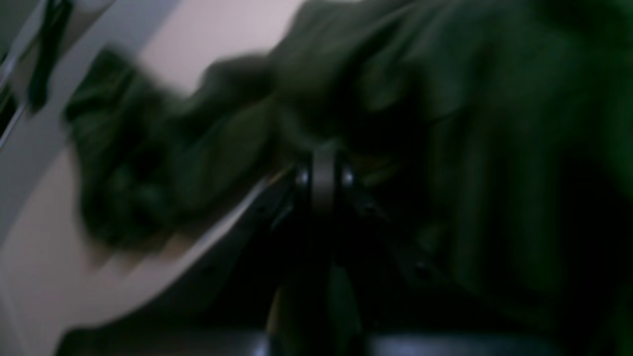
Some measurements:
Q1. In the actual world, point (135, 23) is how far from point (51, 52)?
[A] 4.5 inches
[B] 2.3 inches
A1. [A] 4.5 inches

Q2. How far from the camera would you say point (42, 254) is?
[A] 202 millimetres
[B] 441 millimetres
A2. [A] 202 millimetres

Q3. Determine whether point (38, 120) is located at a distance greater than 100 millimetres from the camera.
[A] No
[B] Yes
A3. [B] Yes

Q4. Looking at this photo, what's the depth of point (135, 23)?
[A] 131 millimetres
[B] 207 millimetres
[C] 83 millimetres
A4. [B] 207 millimetres

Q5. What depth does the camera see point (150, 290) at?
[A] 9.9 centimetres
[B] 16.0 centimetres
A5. [B] 16.0 centimetres

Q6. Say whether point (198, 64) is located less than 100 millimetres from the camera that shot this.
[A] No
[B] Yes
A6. [A] No

